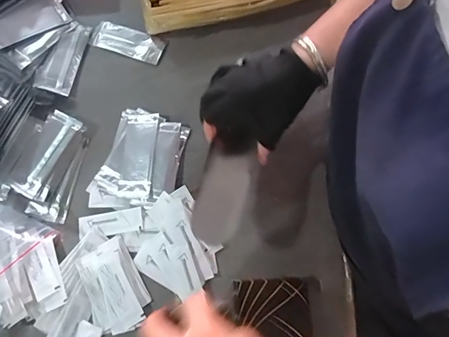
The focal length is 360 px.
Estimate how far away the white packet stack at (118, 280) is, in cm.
45.2
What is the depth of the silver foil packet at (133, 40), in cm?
57.2
